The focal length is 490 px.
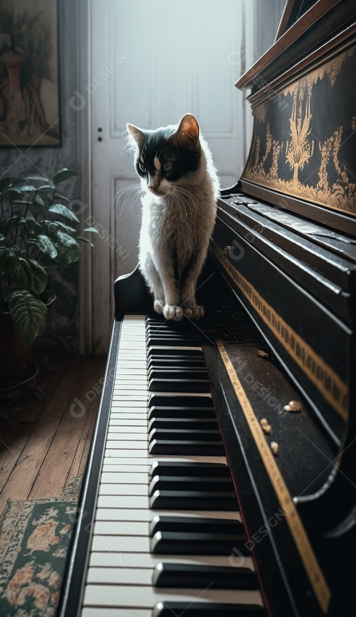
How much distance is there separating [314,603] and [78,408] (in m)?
2.78

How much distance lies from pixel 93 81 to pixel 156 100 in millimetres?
508

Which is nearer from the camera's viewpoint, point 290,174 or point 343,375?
point 343,375

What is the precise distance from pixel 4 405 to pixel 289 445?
2697mm

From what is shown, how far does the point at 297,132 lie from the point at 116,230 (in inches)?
101

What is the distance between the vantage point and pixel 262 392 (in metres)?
1.16

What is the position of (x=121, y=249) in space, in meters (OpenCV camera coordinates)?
(-0.46, -0.48, 4.00)

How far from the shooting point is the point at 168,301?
6.28ft

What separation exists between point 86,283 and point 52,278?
30 cm

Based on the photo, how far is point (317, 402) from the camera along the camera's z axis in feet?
2.67

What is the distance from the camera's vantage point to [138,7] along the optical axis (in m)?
3.68

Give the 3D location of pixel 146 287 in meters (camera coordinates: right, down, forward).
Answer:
(-0.14, -0.09, 2.10)

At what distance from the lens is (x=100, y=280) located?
404 cm

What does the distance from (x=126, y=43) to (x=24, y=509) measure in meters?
3.29

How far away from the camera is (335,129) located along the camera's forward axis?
1259 mm

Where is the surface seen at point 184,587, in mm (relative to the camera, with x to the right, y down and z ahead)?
(10, 436, 769)

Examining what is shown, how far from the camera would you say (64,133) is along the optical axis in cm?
387

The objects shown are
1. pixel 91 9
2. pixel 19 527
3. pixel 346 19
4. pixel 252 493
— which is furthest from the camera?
pixel 91 9

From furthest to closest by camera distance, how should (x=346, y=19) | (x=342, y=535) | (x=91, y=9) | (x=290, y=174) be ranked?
(x=91, y=9)
(x=290, y=174)
(x=346, y=19)
(x=342, y=535)

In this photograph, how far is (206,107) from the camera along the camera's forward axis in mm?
3809

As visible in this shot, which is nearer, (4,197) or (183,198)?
(183,198)

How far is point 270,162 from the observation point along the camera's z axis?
1915 millimetres

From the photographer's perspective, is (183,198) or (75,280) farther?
(75,280)
